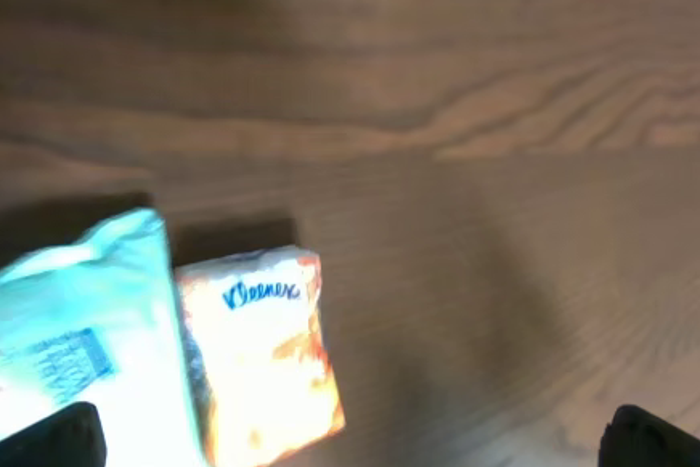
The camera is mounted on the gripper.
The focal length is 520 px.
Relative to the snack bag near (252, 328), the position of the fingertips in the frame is lower.
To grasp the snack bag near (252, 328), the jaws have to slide left.
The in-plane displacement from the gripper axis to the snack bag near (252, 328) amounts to 32 mm left and 28 mm down.
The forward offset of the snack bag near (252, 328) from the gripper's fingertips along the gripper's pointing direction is 76 mm.
